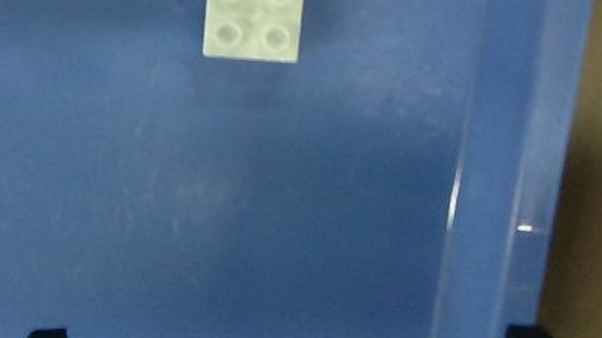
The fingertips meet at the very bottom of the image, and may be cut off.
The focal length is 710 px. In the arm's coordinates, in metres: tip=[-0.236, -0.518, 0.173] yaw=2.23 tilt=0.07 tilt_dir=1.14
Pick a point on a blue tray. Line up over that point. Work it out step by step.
Blue tray: at (289, 254)
Going straight down, the gripper lands at: (256, 176)
Offset right in the picture ≈ 0.013 m
Offset up in the picture ≈ -0.033 m
Picture right, in the arm's axes = (cos(yaw), sin(yaw)) = (cos(2.23), sin(2.23)) = (-0.612, 0.790)
Picture up, in the arm's axes = (-sin(yaw), cos(yaw)) = (-0.790, -0.612)
Move = offset right * picture right + offset up * picture up = 0.013 * (-0.612, 0.790) + (-0.033) * (-0.790, -0.612) = (0.018, 0.030) m
Target = tip + move = (-0.236, -0.518) + (0.018, 0.030) = (-0.218, -0.488) m
Length of the move = sqrt(0.018^2 + 0.030^2) = 0.035 m
Lined up to begin with (within 0.02 m)? 0.035 >= 0.02, so no
